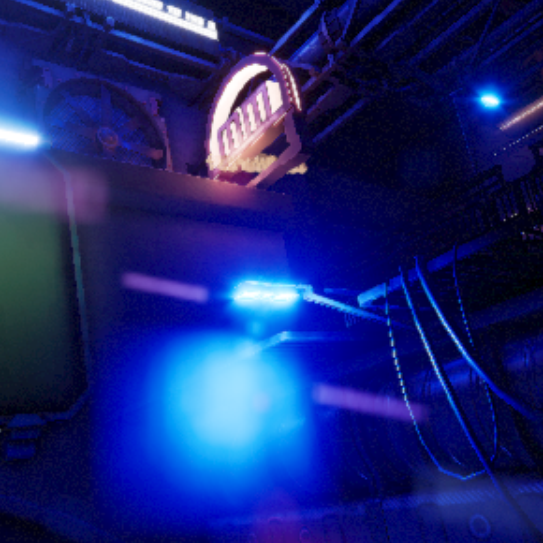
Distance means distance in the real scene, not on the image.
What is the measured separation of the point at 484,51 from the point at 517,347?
17.7m

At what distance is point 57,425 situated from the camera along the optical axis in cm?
1124

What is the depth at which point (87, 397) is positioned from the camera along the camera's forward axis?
11022 millimetres

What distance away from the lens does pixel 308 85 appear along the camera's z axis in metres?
17.6

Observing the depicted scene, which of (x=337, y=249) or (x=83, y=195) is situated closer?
(x=83, y=195)

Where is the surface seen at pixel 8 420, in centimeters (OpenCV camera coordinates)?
(-457, 261, 1000)

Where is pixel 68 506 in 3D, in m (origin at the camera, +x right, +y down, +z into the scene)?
(-3.85, 4.47, 10.77)

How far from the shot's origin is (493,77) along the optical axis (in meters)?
23.3

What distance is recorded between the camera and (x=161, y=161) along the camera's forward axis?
18686 millimetres

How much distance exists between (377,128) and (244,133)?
7.79 m

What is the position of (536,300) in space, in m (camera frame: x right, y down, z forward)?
(3.07, 0.38, 7.07)

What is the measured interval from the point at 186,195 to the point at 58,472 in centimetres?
728

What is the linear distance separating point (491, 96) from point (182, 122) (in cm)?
1003

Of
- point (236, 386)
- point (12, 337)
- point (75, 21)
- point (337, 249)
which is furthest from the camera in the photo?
point (337, 249)

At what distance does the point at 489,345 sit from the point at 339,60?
1132 cm

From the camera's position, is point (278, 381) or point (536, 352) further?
point (278, 381)

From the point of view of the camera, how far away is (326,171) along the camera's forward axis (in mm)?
24813

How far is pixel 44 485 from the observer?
10.7 metres

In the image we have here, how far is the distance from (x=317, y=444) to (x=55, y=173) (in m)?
7.78

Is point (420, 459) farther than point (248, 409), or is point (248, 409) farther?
point (248, 409)

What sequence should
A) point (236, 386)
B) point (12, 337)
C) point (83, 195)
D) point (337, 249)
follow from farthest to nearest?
point (337, 249), point (83, 195), point (12, 337), point (236, 386)

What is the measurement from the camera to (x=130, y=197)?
46.5ft

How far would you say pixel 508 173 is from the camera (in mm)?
29812
